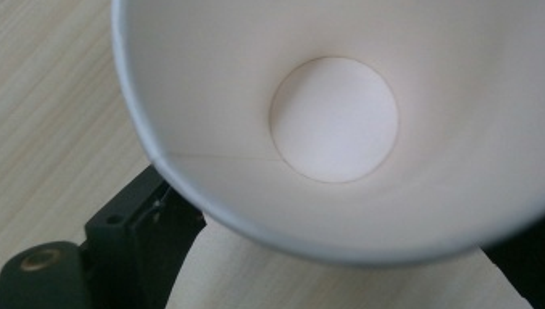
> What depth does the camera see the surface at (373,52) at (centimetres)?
15.1 centimetres
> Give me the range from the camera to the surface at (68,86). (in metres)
0.177 metres
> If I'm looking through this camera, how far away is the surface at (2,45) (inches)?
7.2 inches
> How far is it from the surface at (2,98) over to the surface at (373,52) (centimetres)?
18.1 centimetres
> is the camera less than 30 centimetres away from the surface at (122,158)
yes
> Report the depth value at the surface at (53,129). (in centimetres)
17.6 centimetres
